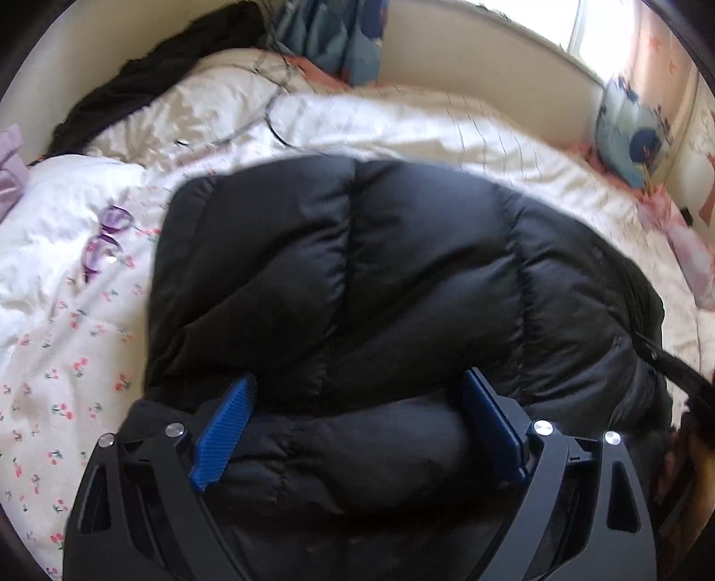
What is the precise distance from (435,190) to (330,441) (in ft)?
0.397

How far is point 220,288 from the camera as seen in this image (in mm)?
105

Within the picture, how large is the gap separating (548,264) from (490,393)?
83mm

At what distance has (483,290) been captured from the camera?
4.28 inches

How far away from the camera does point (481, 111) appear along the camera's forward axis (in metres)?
0.620

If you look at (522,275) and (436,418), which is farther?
(522,275)

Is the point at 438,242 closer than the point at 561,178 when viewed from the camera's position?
Yes

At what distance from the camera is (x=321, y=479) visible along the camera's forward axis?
0.084 m

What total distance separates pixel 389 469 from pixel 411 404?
1.11 inches

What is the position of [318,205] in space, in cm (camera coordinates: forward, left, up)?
(11.4, 1.8, 4.2)

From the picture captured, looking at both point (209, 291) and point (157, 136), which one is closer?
point (209, 291)

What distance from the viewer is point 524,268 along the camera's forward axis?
11.8 cm

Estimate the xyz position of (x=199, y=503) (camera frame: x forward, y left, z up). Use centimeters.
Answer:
(4.0, 3.5, -4.4)

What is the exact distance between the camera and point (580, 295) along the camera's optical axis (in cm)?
11.5

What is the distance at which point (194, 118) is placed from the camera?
1.190 feet

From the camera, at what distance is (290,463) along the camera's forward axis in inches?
3.46

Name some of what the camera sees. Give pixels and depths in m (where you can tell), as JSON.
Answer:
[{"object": "cherry-print quilt", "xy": [67, 358]}, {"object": "black puffer jacket", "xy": [402, 277], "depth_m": 0.109}]

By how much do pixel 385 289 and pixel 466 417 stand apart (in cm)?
6.1
